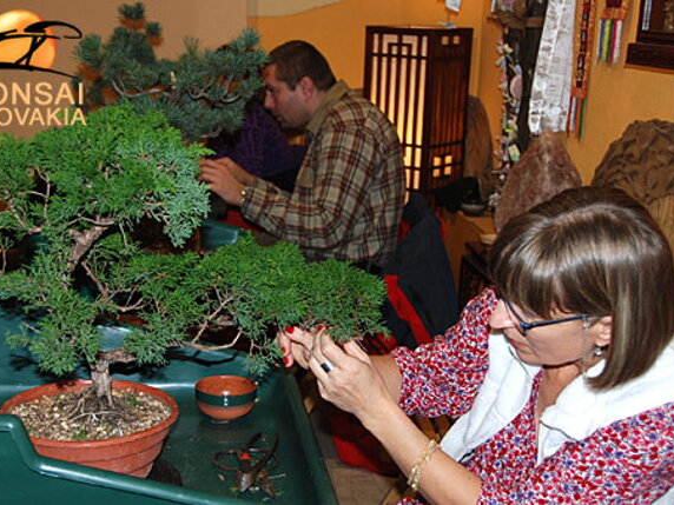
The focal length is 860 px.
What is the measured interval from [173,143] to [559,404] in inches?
29.3

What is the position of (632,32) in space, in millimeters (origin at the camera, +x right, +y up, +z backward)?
(980, 732, -2862)

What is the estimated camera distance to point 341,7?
5.31m

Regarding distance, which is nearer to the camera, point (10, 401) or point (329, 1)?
point (10, 401)

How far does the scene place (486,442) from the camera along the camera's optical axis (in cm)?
163

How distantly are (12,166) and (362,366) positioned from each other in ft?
2.13

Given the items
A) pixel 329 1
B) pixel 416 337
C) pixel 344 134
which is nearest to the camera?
pixel 416 337

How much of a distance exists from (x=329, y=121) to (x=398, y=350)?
1532mm

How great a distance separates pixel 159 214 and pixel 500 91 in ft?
13.6

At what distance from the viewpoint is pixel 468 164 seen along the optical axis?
5396 millimetres

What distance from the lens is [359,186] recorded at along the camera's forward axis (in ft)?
10.3

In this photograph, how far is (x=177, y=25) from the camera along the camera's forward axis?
4.11m

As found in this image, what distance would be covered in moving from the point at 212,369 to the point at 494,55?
3882 millimetres

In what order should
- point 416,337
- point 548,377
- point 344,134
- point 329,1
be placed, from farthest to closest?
point 329,1, point 344,134, point 416,337, point 548,377

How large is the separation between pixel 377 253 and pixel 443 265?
0.81 metres

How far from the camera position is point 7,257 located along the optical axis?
2.16 meters

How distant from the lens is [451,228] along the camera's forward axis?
5.22 meters

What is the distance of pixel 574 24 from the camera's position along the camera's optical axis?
3303 millimetres

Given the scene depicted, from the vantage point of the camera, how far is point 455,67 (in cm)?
497

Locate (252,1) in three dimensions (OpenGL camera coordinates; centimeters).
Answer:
(-50, 150, -514)

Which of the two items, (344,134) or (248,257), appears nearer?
(248,257)

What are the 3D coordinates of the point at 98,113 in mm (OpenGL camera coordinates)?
(-363, 212, -1307)
